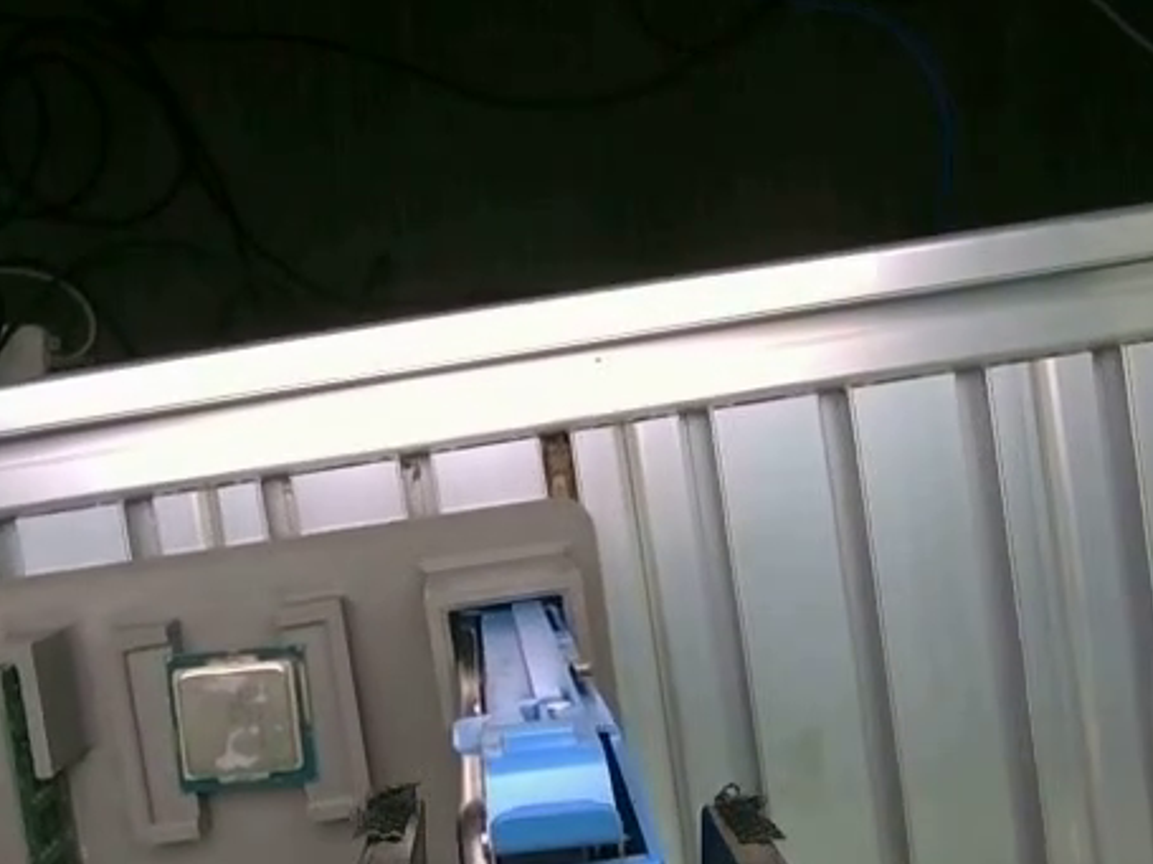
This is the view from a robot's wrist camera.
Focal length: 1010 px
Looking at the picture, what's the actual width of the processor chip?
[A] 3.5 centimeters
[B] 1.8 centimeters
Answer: A
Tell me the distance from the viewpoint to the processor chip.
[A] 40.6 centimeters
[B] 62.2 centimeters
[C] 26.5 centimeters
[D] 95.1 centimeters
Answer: C
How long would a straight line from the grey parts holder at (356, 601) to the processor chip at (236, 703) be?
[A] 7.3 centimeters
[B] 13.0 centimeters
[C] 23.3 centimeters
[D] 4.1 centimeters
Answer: D
